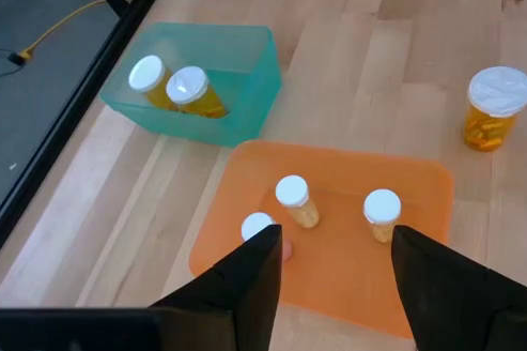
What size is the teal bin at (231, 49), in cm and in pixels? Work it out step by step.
Actual size ≈ 20.0 cm
Opposite edges: (107, 81), (279, 87)
Size in pixels = sqrt((279 - 107)^2 + (87 - 81)^2) = 172 px
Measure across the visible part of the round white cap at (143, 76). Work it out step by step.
Actual size ≈ 4.5 cm
Opposite edges: (132, 88), (161, 60)
Size in pixels = sqrt((161 - 132)^2 + (88 - 60)^2) = 40 px
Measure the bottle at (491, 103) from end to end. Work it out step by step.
Actual size ≈ 7.5 cm
Opposite edges: (467, 143), (514, 68)
Size in pixels = sqrt((514 - 467)^2 + (143 - 68)^2) = 89 px
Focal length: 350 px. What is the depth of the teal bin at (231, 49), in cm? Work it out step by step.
Depth = focal length * actual size / size in pixels = 350 * 20.0 / 172 = 40.7 cm
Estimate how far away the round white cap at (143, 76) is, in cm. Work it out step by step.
Depth = focal length * actual size / size in pixels = 350 * 4.5 / 40 = 39.4 cm
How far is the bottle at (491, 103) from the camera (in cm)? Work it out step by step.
Depth = focal length * actual size / size in pixels = 350 * 7.5 / 89 = 29.5 cm
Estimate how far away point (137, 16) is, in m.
0.56
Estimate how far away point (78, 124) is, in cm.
49.1
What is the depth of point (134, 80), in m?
0.39
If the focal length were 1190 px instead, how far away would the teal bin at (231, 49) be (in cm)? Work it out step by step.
Depth = focal length * actual size / size in pixels = 1190 * 20.0 / 172 = 138.4 cm
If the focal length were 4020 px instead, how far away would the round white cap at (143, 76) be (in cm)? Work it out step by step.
Depth = focal length * actual size / size in pixels = 4020 * 4.5 / 40 = 452.2 cm
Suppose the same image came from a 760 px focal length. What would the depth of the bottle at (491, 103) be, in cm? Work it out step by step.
Depth = focal length * actual size / size in pixels = 760 * 7.5 / 89 = 64.0 cm
